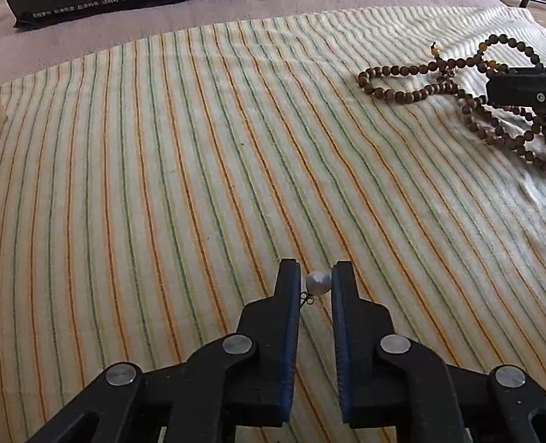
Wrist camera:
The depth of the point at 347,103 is 8.1 in.
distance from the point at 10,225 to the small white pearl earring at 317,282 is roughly 5.6 in
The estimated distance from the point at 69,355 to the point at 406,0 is 15.9 in.
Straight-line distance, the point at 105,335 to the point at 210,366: 2.8 in.
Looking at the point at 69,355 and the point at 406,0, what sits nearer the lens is the point at 69,355.
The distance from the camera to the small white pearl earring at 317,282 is 5.4 in.
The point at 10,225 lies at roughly 5.8 in from the camera.
